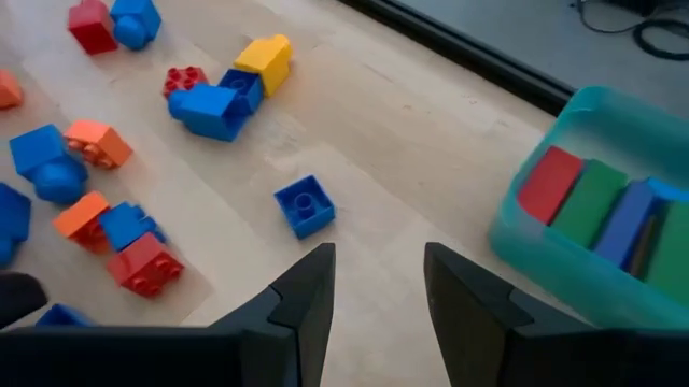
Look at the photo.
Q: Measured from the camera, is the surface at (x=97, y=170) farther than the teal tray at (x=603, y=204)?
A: Yes
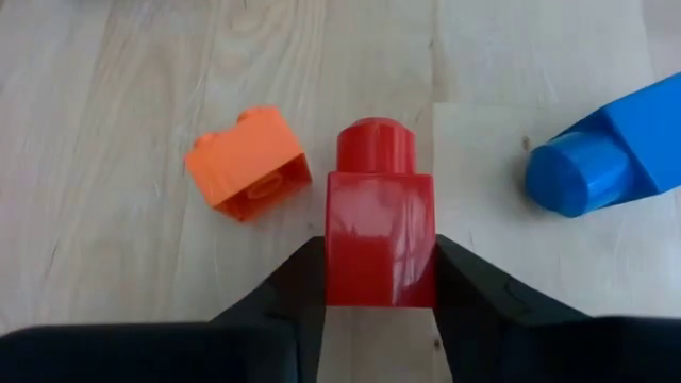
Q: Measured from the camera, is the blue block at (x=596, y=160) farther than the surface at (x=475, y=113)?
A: No
